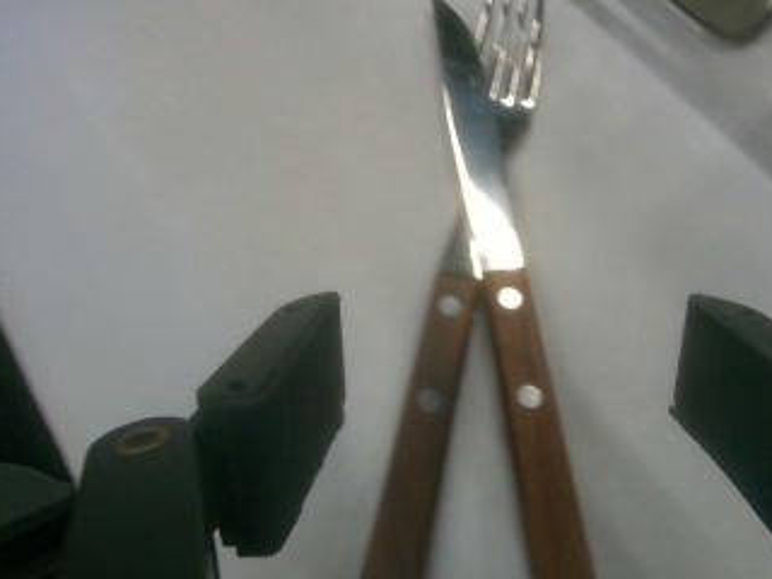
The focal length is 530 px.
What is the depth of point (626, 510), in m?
0.14
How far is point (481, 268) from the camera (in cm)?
16.0
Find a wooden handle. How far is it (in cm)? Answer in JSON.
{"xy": [401, 536], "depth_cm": 12.9}
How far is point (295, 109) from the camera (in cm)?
18.3
